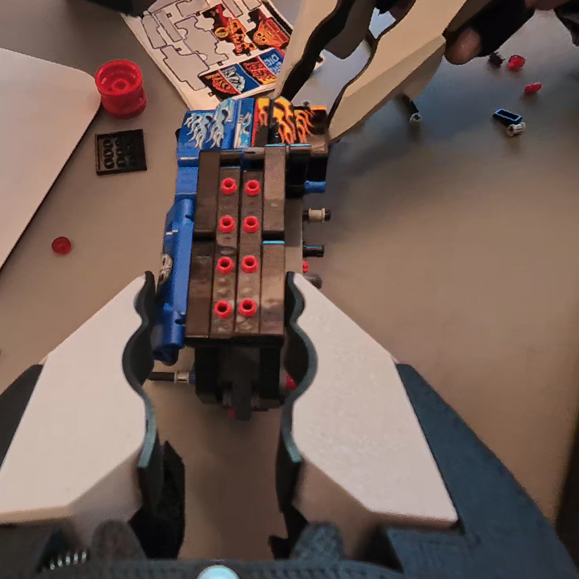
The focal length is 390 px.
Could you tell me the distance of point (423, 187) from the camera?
28.0 cm

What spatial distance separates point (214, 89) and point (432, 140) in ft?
0.503

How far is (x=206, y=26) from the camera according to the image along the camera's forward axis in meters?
0.315

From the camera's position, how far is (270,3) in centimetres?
33.0

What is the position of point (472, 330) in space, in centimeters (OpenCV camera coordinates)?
(9.8, 2.4, 24.3)

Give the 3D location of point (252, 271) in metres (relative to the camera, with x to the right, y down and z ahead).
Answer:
(-0.015, -0.006, 0.136)

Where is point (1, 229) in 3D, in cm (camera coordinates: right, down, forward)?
(-17.7, -3.7, 21.5)

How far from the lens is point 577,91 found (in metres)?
0.335

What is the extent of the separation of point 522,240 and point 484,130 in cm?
8.6

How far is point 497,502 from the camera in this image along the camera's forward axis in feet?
0.223

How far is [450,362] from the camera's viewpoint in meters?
0.233

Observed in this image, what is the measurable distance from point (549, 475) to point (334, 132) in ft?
0.661

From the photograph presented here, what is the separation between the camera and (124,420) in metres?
0.071

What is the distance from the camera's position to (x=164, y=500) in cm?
17.2

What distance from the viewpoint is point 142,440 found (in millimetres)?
68
